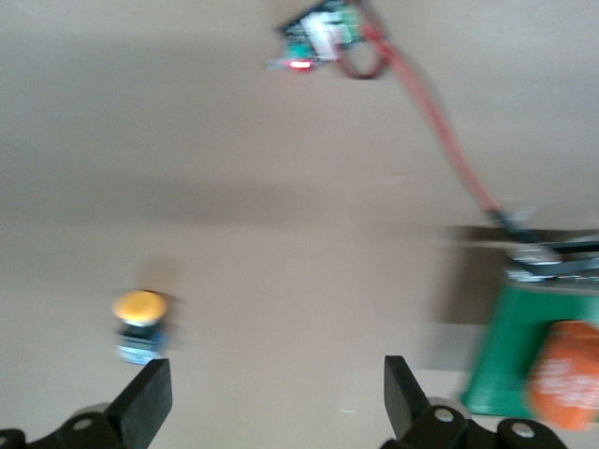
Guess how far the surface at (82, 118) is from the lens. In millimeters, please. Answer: It's 287 mm away.
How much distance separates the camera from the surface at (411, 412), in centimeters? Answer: 11.4 cm.
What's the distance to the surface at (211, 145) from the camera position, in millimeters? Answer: Roughly 296 mm.
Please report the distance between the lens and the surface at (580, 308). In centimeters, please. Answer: It's 28.2 cm away.
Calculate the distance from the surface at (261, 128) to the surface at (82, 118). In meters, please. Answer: Just about 0.143 m.
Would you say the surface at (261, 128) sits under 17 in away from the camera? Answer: yes
